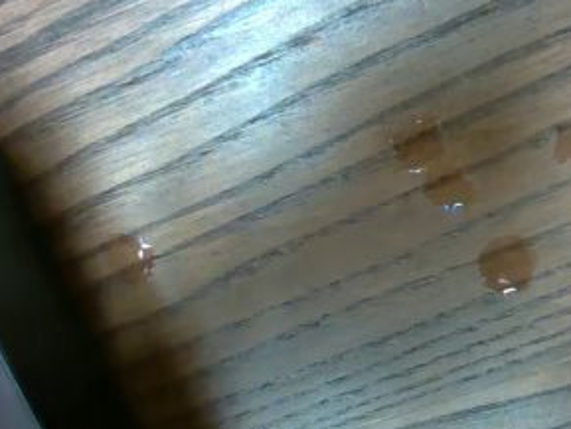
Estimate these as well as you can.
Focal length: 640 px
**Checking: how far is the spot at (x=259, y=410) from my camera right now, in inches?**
about 6.3 inches

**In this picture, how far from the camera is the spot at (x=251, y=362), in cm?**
about 15.7 centimeters

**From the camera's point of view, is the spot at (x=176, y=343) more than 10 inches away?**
no

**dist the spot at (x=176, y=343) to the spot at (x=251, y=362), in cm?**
about 1.9 centimeters

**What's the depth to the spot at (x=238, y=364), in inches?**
about 6.2 inches

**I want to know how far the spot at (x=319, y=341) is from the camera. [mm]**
about 154 millimeters

